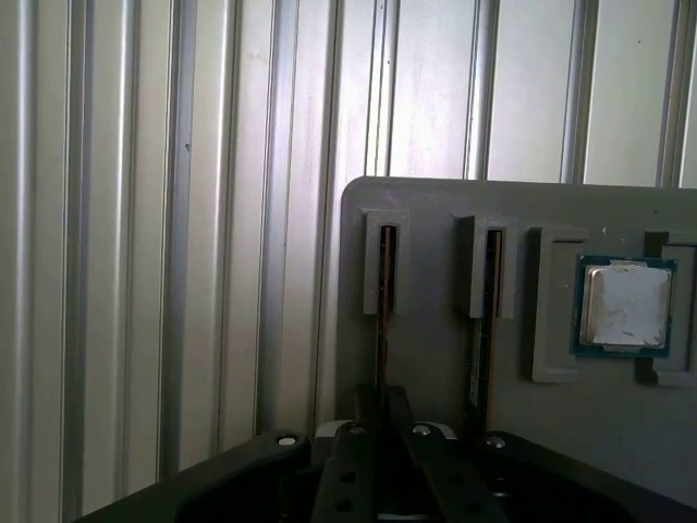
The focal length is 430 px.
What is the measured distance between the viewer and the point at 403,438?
0.112 meters

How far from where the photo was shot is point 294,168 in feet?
0.561

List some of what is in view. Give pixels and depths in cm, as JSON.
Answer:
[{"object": "ram", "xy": [383, 286], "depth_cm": 15.6}, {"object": "ribbed metal table", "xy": [164, 218], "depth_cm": 17.2}, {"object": "square processor", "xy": [623, 306], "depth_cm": 15.6}, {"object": "grey holder", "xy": [436, 201], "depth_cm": 16.5}]

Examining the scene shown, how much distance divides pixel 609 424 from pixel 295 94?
18.1cm

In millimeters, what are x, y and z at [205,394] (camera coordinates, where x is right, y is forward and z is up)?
(-59, 176, -53)

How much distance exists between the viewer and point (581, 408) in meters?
0.170

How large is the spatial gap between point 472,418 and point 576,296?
0.060 meters

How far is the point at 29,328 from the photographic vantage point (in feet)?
0.572

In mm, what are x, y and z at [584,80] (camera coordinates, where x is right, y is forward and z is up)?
(94, 170, 74)

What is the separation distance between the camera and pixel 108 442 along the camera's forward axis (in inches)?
6.97

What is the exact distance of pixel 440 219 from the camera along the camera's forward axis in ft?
0.541

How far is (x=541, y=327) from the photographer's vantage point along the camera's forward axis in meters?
0.158

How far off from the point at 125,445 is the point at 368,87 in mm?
176

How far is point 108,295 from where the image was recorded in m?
0.173

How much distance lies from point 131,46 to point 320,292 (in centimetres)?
12.3
